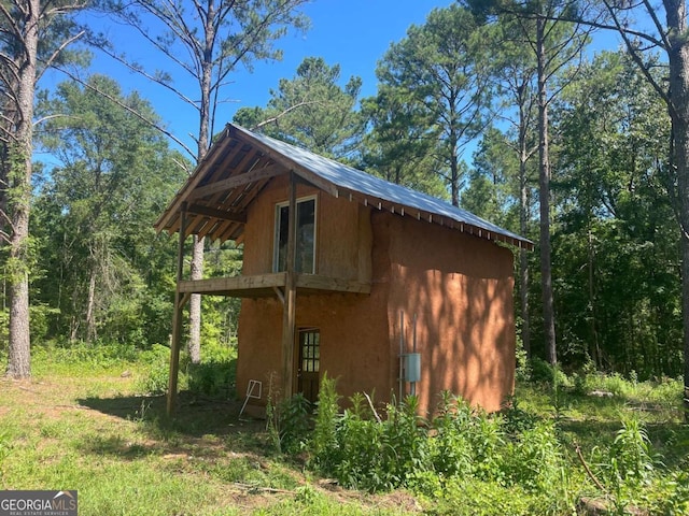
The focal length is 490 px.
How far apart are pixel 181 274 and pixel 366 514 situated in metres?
7.37

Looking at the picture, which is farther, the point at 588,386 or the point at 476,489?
the point at 588,386

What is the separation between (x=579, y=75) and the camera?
21.9 meters

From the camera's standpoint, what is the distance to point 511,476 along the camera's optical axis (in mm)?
5691

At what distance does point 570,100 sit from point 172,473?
75.2 ft

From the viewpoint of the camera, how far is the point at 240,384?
11906 mm

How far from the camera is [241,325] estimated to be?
39.9ft

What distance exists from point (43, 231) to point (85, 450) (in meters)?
20.2

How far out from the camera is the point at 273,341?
36.9 feet

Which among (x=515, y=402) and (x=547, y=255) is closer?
(x=515, y=402)

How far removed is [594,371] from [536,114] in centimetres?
1262

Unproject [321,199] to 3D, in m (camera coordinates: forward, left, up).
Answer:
(10.00, 0.47, 1.20)

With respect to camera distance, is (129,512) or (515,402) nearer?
(129,512)

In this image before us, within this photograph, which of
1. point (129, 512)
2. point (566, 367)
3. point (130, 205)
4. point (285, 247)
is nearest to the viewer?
point (129, 512)

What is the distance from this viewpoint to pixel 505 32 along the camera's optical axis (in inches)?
745

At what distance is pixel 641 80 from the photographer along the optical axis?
2055 centimetres

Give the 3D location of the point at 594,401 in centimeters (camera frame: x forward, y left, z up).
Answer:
(1295, -663, -381)

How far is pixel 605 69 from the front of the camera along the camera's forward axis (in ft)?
69.9

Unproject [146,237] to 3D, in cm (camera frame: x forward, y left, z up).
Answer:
(2606, 1053, 112)

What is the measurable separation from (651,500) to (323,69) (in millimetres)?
27185

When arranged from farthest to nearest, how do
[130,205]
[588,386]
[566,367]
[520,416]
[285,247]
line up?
1. [130,205]
2. [566,367]
3. [588,386]
4. [285,247]
5. [520,416]

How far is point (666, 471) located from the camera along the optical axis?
19.5 feet

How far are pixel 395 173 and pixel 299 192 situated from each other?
17.5 metres
